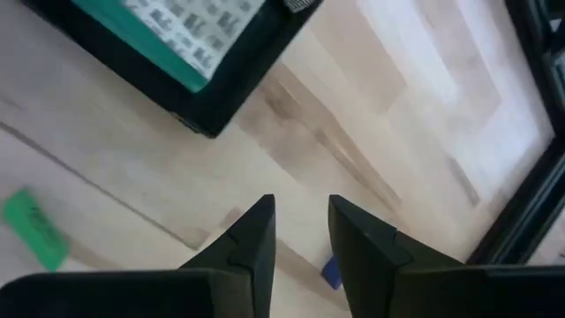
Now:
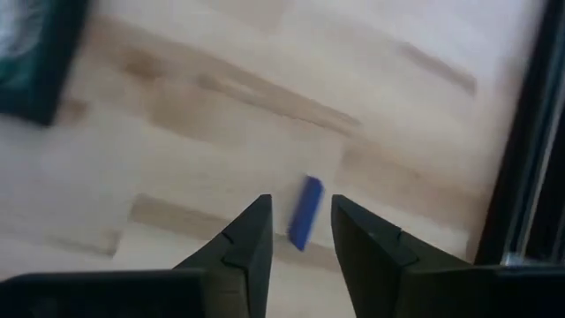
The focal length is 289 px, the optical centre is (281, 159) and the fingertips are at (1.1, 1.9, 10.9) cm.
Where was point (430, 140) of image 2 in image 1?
[435, 230]
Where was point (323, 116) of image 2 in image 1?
[383, 190]
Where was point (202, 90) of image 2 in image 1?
[315, 141]
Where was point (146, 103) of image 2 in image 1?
[273, 137]
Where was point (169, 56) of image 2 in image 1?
[303, 102]
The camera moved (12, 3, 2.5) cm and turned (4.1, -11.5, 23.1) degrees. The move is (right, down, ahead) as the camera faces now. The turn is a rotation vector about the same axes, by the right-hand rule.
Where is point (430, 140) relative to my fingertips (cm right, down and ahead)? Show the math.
Same point in image 1: (435, 230)
Lens distortion: small
Without the rotation = (435, 230) rotated by (-4.1, 11.5, -23.1) degrees = (545, 174)
Shift in x = 545 - 430 = 115 px
Pixels from centre = 545 - 281 = 264 px
Depth = (focal length × move right - pixels from centre × move ahead) / shift = (289 × 12 - 264 × 2.5) / 115 = (3468 - 660) / 115 = 2808 / 115 = 24.4 cm
Right of the camera = (x - centre x) × depth / focal length = (430 - 281) × 24.4 / 289 = 12.6 cm
Down from the camera = (y - centre y) × depth / focal length = (140 - 159) × 24.4 / 289 = -1.6 cm
From the fingertips = (right, down, depth) - fingertips = (12.6, -1.6, 24.4) - (1.1, 1.9, 10.9) = (11.5, -3.5, 13.5) cm
Between the fingers? no
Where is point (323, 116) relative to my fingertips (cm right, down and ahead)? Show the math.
Same point in image 1: (383, 190)
Lens distortion: small
Without the rotation = (383, 190) rotated by (-4.1, 11.5, -23.1) degrees = (462, 155)
Shift in x = 462 - 323 = 139 px
Pixels from centre = 462 - 281 = 181 px
Depth = (focal length × move right - pixels from centre × move ahead) / shift = (289 × 12 - 181 × 2.5) / 139 = (3468 - 452.5) / 139 = 3015.5 / 139 = 21.7 cm
Right of the camera = (x - centre x) × depth / focal length = (323 - 281) × 21.7 / 289 = 3.2 cm
Down from the camera = (y - centre y) × depth / focal length = (116 - 159) × 21.7 / 289 = -3.2 cm
From the fingertips = (right, down, depth) - fingertips = (3.2, -3.2, 21.7) - (1.1, 1.9, 10.9) = (2.1, -5.1, 10.8) cm
Between the fingers? no
